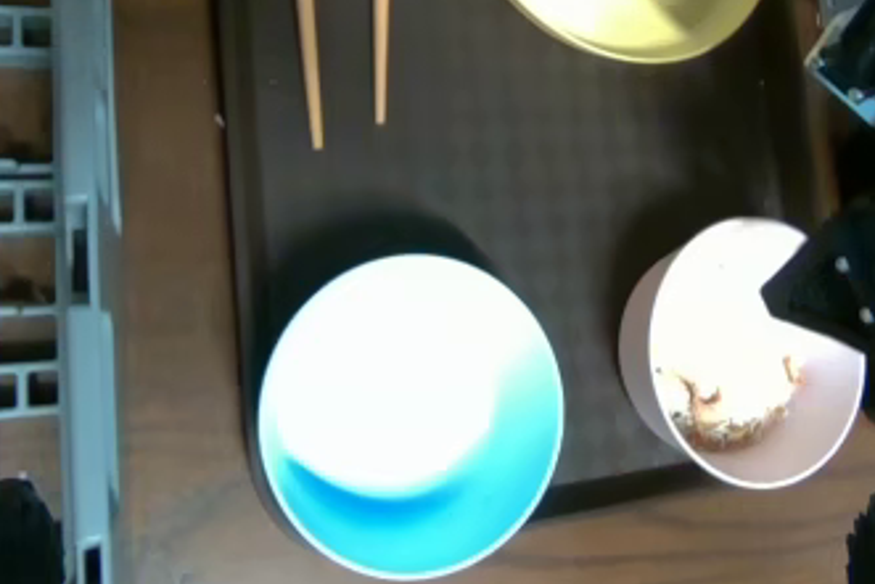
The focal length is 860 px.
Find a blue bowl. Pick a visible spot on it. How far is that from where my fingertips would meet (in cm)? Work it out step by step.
Where the fingertips would meet: at (445, 531), depth: about 9.5 cm
Blue bowl: at (413, 387), depth: about 36.7 cm
Forward = object depth - fingertip depth = 36.7 - 9.5 = 27.2 cm
Right of the fingertips: about -1.6 cm
Down from the fingertips: about 3.4 cm
Total distance = sqrt(forward^2 + right^2 + down^2) = sqrt(27.2^2 + (-1.6)^2 + 3.4^2) = 27.5 cm
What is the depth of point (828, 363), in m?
0.41
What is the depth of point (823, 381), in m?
0.41
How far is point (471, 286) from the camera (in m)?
0.34
